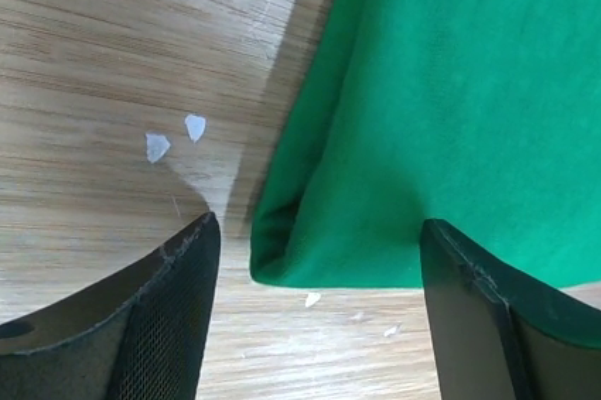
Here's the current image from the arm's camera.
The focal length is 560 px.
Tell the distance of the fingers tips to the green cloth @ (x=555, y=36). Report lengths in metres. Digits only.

0.091

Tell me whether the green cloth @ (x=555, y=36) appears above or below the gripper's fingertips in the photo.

above

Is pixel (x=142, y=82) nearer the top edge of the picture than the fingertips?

yes

